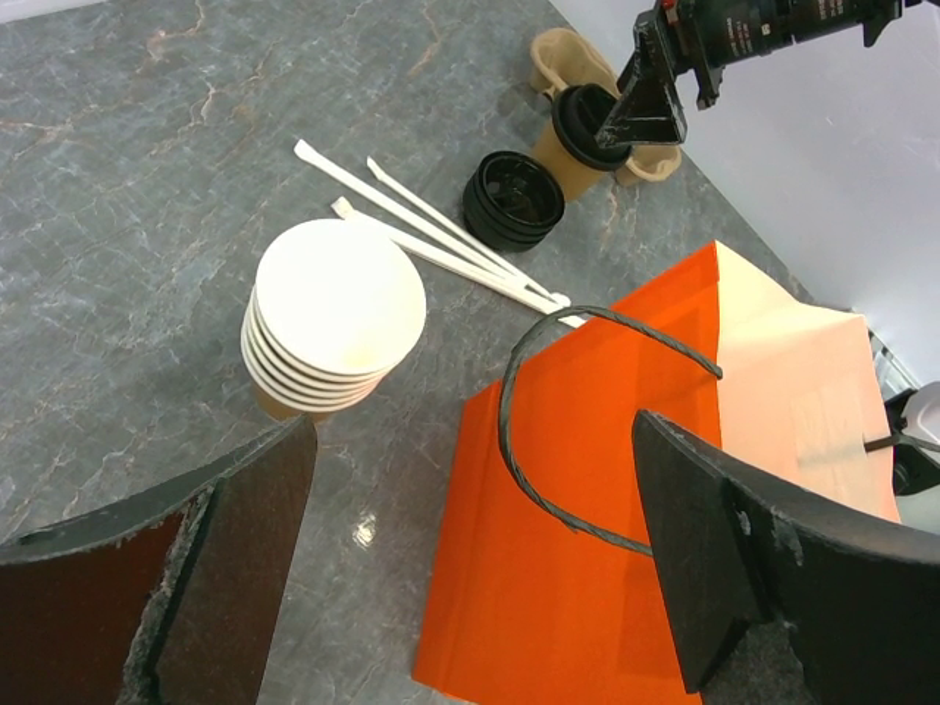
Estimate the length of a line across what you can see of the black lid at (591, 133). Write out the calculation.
Actual span ≈ 7.7 cm
Edges: (577, 87), (602, 169)
Span in pixels = √((602 − 577)² + (169 − 87)²) = 86 px
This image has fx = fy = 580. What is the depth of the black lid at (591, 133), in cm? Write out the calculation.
Distance = focal length × actual span / span in pixels = 580 × 7.7 / 86 = 51.9 cm
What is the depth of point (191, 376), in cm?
40.0
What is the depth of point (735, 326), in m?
0.300
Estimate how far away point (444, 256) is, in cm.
52.2
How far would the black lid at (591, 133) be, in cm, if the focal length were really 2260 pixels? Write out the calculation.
Distance = focal length × actual span / span in pixels = 2260 × 7.7 / 86 = 202.3 cm
